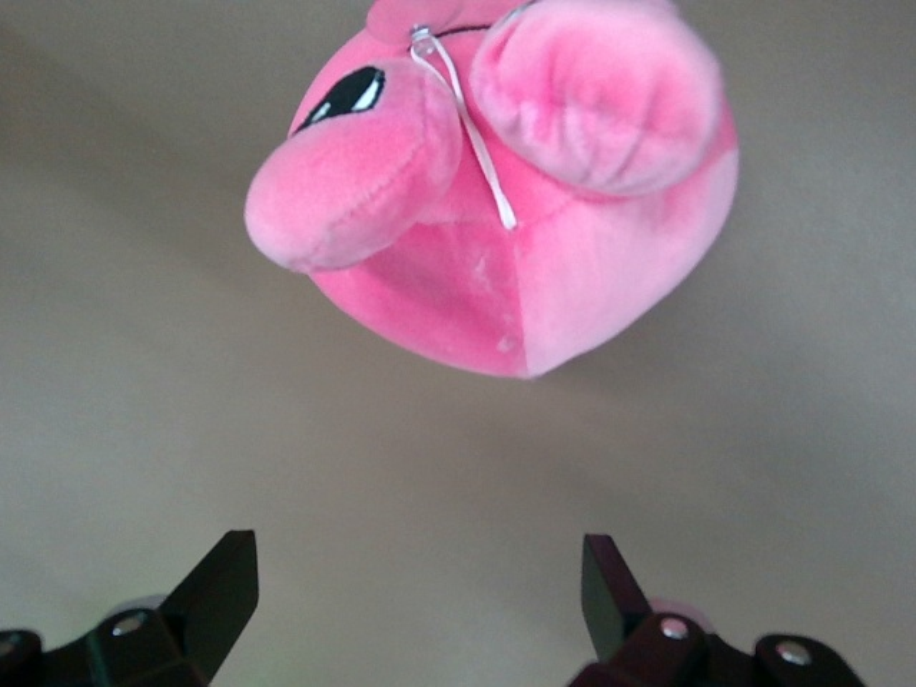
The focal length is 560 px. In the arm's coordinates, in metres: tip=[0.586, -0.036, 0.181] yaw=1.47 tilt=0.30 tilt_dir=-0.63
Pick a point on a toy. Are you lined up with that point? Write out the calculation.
Toy: pixel (497, 178)
Spot straight below the gripper: (487, 333)
Offset right in the picture ≈ 0.018 m
Offset up in the picture ≈ 0.103 m
Picture right, in the arm's axes = (cos(yaw), sin(yaw)) = (cos(1.47), sin(1.47)) = (0.101, 0.995)
Picture up, in the arm's axes = (-sin(yaw), cos(yaw)) = (-0.995, 0.101)
Move = offset right * picture right + offset up * picture up = 0.018 * (0.101, 0.995) + 0.103 * (-0.995, 0.101) = (-0.101, 0.028) m
Goal = tip + move = (0.586, -0.036) + (-0.101, 0.028) = (0.485, -0.008) m
Distance to move = sqrt((-0.101)^2 + 0.028^2) = 0.105 m
Lined up (within 0.02 m)? 0.105 >= 0.02, so no
